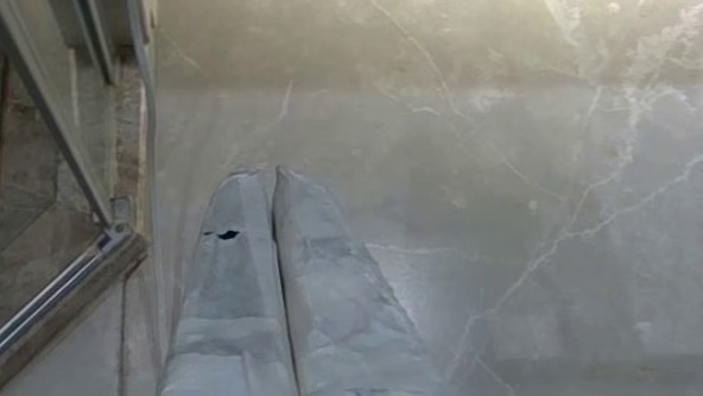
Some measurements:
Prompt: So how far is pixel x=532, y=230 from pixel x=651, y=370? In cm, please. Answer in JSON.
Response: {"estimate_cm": 15.1}

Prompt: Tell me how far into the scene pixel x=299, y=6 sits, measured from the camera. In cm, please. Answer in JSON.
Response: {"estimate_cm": 76.2}

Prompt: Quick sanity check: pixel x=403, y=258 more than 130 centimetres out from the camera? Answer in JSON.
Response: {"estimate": false}

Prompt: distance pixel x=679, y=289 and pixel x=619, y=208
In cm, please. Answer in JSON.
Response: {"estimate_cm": 8.5}

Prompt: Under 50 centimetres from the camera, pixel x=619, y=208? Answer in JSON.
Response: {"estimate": false}

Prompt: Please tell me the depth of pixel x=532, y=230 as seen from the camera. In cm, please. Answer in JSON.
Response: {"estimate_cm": 73.2}

